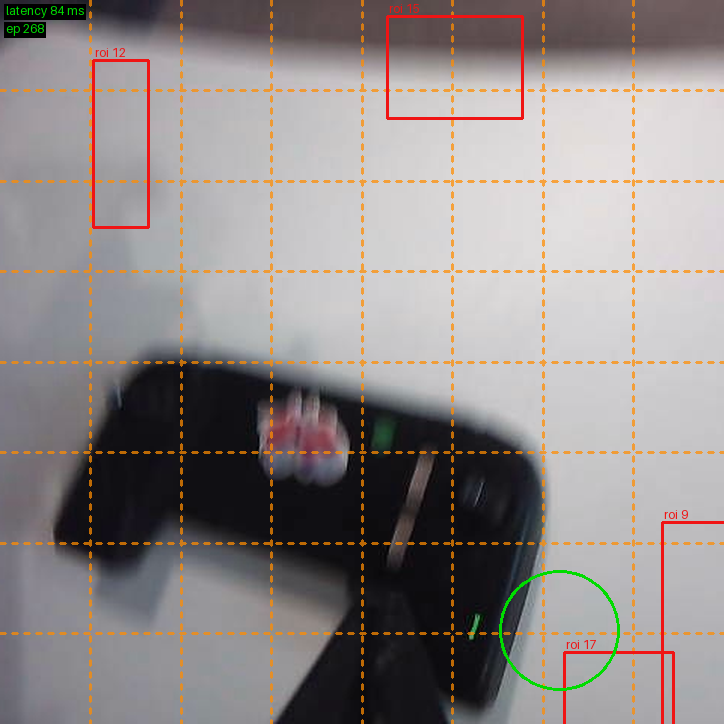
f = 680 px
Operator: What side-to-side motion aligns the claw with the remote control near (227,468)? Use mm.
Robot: 97 mm to the left.
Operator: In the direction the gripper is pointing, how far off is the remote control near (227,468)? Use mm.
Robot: 181 mm.
